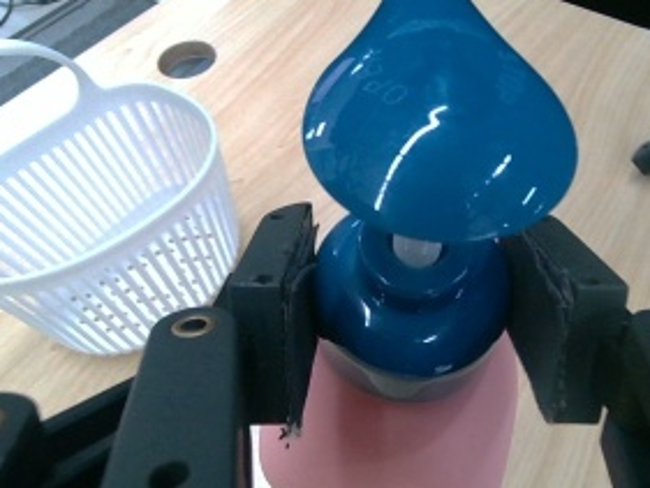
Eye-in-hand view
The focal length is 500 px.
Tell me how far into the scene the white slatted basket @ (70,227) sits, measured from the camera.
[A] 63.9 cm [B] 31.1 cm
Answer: B
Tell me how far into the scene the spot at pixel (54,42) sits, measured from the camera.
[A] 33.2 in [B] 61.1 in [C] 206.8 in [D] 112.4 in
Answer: B
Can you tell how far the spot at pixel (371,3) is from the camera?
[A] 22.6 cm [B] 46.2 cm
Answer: B
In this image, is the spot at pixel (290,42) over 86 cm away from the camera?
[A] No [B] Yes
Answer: A
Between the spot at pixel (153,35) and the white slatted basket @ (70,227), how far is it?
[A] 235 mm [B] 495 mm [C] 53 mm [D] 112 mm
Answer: A
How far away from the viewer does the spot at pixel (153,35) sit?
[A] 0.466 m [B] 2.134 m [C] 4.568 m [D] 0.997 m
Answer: A
